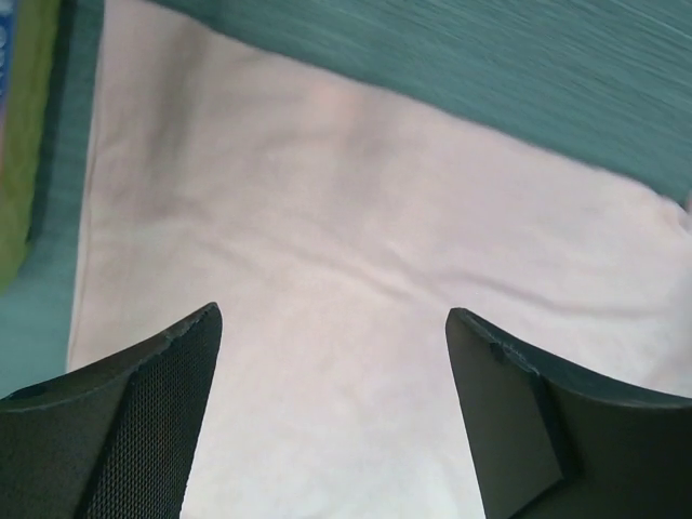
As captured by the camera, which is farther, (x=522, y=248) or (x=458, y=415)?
(x=458, y=415)

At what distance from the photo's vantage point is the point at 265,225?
0.856 feet

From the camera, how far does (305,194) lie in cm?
25.9

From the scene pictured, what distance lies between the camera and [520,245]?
28.8cm

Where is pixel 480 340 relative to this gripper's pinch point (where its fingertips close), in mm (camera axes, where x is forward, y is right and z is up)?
(-32, 40, -3)

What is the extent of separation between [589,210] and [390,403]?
7.63 inches

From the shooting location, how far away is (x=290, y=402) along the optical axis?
29.7cm

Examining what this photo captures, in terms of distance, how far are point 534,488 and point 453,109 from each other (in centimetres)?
22.2

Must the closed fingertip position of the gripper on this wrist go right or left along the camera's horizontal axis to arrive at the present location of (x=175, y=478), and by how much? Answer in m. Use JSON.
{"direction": "left", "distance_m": 0.040}

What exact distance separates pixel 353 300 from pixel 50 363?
7.74 inches

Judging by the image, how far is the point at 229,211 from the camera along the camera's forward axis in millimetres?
256

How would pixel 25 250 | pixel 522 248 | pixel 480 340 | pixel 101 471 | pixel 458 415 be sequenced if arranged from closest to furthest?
1. pixel 101 471
2. pixel 480 340
3. pixel 25 250
4. pixel 522 248
5. pixel 458 415

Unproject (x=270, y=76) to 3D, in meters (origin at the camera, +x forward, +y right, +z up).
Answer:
(0.238, -0.043, 0.105)

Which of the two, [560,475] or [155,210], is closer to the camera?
[560,475]

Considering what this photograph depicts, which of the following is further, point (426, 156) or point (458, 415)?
point (458, 415)

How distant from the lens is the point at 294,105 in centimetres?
24.4

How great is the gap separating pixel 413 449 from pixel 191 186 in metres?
0.246

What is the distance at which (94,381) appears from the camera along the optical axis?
0.264 feet

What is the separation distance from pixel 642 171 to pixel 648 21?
9.2 centimetres

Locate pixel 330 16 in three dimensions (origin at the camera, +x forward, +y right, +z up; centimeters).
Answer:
(23.5, -0.9, 13.7)

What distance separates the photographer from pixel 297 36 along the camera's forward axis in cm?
23.5

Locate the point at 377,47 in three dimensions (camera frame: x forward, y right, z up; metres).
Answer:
(0.242, 0.018, 0.123)

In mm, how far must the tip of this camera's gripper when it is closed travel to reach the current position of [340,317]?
136

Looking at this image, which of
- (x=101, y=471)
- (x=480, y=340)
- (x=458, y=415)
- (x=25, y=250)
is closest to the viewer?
(x=101, y=471)

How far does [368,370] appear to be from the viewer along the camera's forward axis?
298mm

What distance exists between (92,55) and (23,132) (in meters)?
0.057

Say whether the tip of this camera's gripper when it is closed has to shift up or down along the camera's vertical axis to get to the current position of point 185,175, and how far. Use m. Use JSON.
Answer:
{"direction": "up", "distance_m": 0.068}
